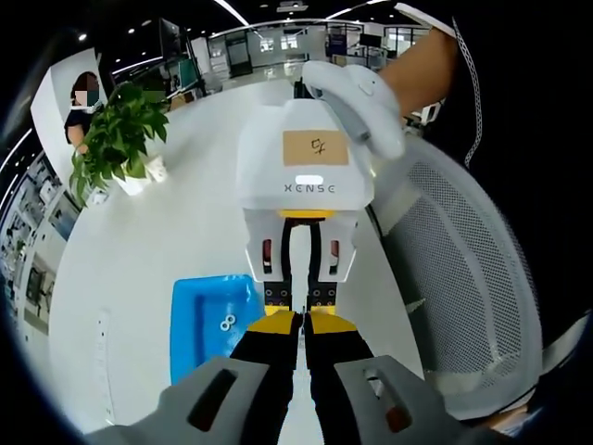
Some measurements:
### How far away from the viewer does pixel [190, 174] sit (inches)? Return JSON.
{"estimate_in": 18.9}

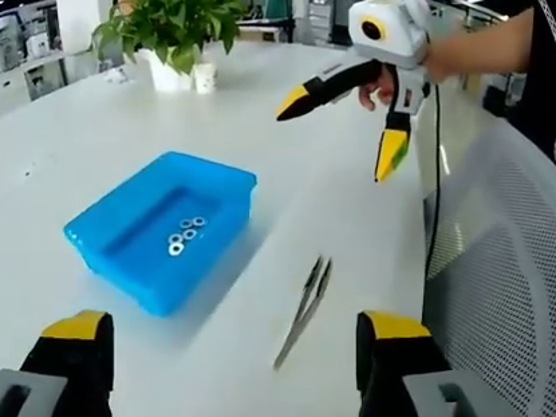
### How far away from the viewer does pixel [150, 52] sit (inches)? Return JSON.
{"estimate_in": 23.8}

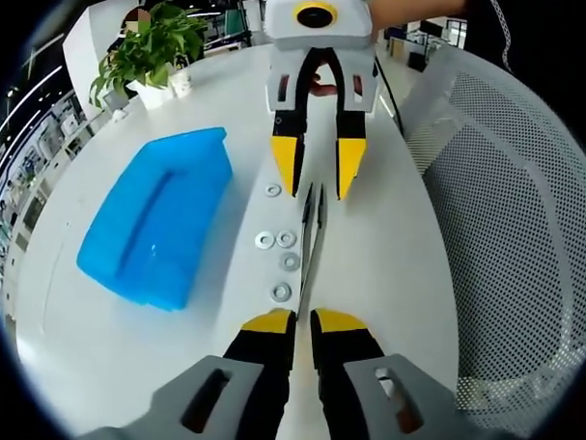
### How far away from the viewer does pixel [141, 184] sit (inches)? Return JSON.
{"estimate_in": 7.4}

